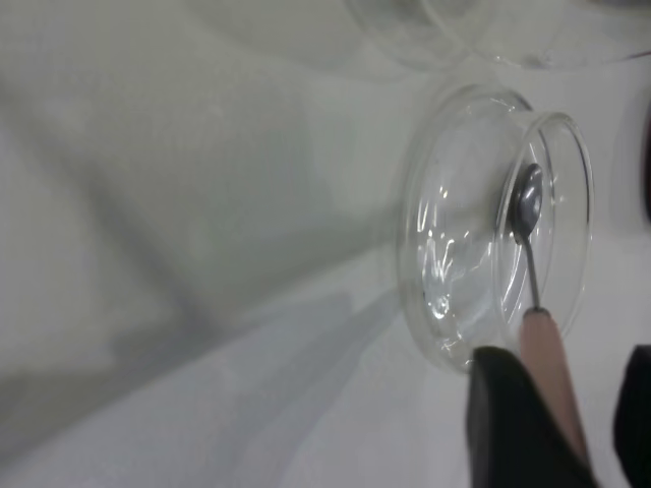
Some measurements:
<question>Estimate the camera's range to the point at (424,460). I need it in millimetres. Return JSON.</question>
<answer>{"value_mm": 203}</answer>
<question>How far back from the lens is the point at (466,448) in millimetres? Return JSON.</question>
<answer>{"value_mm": 90}</answer>
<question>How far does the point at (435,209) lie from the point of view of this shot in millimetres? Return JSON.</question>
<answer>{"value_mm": 194}</answer>
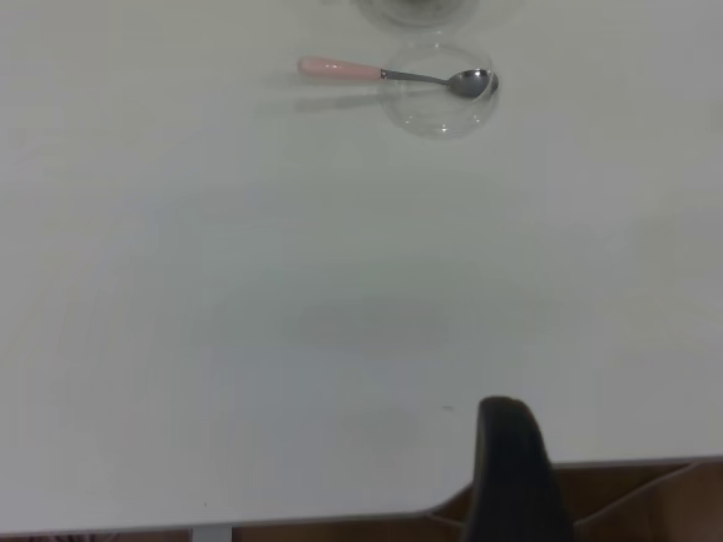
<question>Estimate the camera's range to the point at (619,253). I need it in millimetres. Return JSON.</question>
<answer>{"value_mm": 521}</answer>
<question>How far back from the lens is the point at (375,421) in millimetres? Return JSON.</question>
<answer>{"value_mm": 475}</answer>
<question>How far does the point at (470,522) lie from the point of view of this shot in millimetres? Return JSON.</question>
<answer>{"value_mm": 89}</answer>
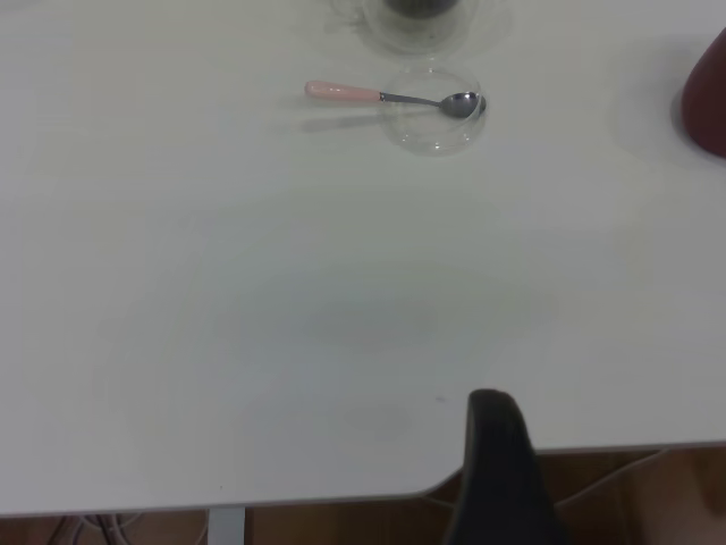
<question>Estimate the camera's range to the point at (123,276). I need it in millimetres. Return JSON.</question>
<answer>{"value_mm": 522}</answer>
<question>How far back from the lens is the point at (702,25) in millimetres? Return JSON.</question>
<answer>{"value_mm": 620}</answer>
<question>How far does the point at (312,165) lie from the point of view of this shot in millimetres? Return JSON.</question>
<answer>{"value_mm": 563}</answer>
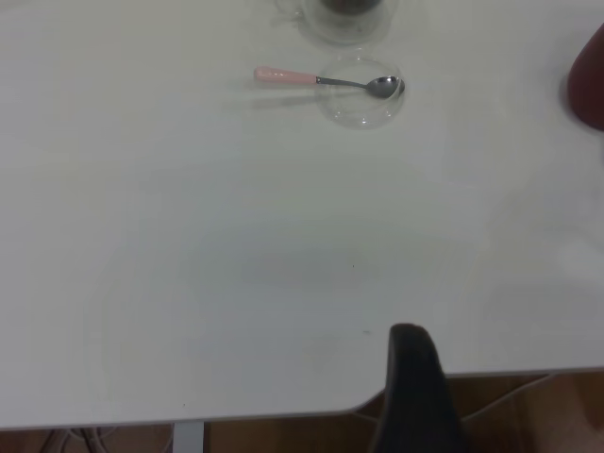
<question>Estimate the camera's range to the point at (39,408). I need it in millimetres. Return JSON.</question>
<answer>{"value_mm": 457}</answer>
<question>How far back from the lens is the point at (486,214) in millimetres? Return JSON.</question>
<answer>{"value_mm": 523}</answer>
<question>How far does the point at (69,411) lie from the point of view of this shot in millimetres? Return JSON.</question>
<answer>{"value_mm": 456}</answer>
